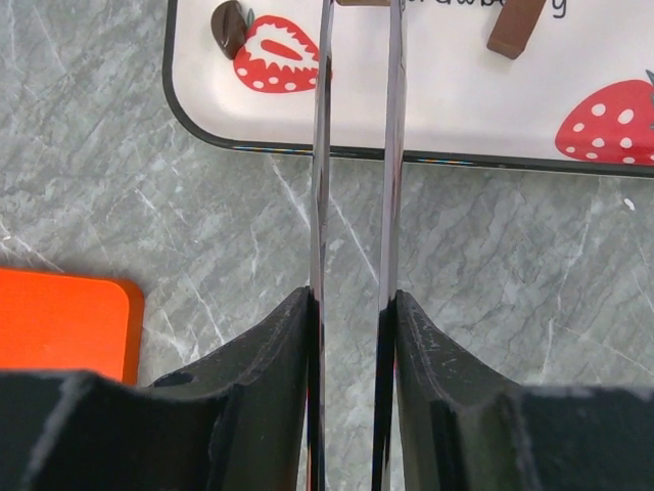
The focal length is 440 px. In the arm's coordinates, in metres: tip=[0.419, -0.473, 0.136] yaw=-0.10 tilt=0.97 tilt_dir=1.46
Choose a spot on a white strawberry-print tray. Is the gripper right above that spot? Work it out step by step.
White strawberry-print tray: pixel (619, 99)
Where the gripper would land: (361, 294)
Gap right in the image ≈ 0.151 m
Gap up in the image ≈ 0.116 m
Image right, in the arm's axes = (cos(yaw), sin(yaw)) = (cos(-0.10), sin(-0.10)) = (0.995, -0.100)
Image up, in the arm's axes = (-sin(yaw), cos(yaw)) = (0.100, 0.995)
Move = gap right × image right + gap up × image up = 0.151 × (0.995, -0.100) + 0.116 × (0.100, 0.995) = (0.162, 0.100) m
Goal = tip + move = (0.419, -0.473) + (0.162, 0.100) = (0.581, -0.373) m
Length of the move = √(0.162² + 0.100²) = 0.190 m
Lined up (within 0.02 m)? 0.190 ≥ 0.02, so no
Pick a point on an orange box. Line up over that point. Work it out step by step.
Orange box: pixel (27, 319)
Where the gripper would land: (361, 294)
Gap right in the image ≈ -0.197 m
Gap up in the image ≈ -0.018 m
Image right, in the arm's axes = (cos(yaw), sin(yaw)) = (cos(-0.10), sin(-0.10)) = (0.995, -0.100)
Image up, in the arm's axes = (-sin(yaw), cos(yaw)) = (0.100, 0.995)
Move = gap right × image right + gap up × image up = -0.197 × (0.995, -0.100) + (-0.018) × (0.100, 0.995) = (-0.198, 0.002) m
Goal = tip + move = (0.419, -0.473) + (-0.198, 0.002) = (0.221, -0.471) m
Length of the move = √((-0.198)² + 0.002²) = 0.198 m
Lined up already (within 0.02 m)? 0.198 ≥ 0.02, so no
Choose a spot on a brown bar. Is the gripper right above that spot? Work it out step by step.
Brown bar: pixel (514, 33)
Where the gripper would land: (361, 294)
Gap right in the image ≈ 0.084 m
Gap up in the image ≈ 0.146 m
Image right, in the arm's axes = (cos(yaw), sin(yaw)) = (cos(-0.10), sin(-0.10)) = (0.995, -0.100)
Image up, in the arm's axes = (-sin(yaw), cos(yaw)) = (0.100, 0.995)
Move = gap right × image right + gap up × image up = 0.084 × (0.995, -0.100) + 0.146 × (0.100, 0.995) = (0.098, 0.137) m
Goal = tip + move = (0.419, -0.473) + (0.098, 0.137) = (0.517, -0.336) m
Length of the move = √(0.098² + 0.137²) = 0.168 m
Lined up (within 0.02 m)? 0.168 ≥ 0.02, so no
